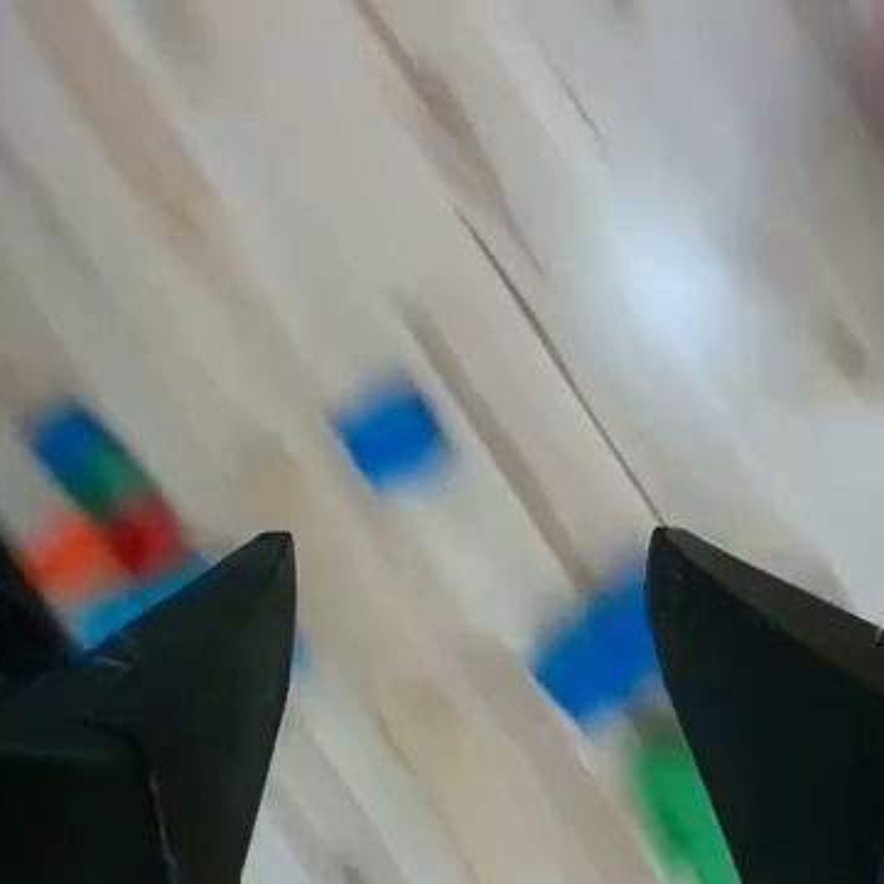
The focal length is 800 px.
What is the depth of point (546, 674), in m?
0.308
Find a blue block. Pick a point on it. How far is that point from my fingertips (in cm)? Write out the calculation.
Where the fingertips would meet: at (492, 571), depth ≈ 10.9 cm
Blue block: at (595, 664), depth ≈ 29.6 cm
Forward = object depth - fingertip depth = 29.6 - 10.9 = 18.7 cm
Right of the fingertips ≈ 5.7 cm
Down from the fingertips ≈ 6.7 cm
Straight-line distance = √(forward² + right² + down²) = √(18.7² + 5.7² + 6.7²) = 20.7 cm
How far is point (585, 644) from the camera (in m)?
0.297
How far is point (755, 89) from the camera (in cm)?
23.7
